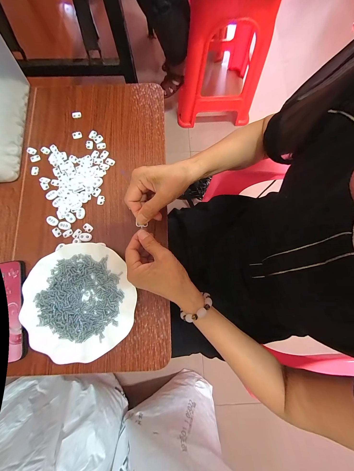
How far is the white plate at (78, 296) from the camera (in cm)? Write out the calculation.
Endpoints: (78, 242), (78, 362)
Real size ~ 20.8 cm
Apparent size = 362 - 242 = 120 px
Focal length ~ 180 px
Distance = focal length * real size / apparent size = 180 * 20.8 / 120 = 31.2 cm
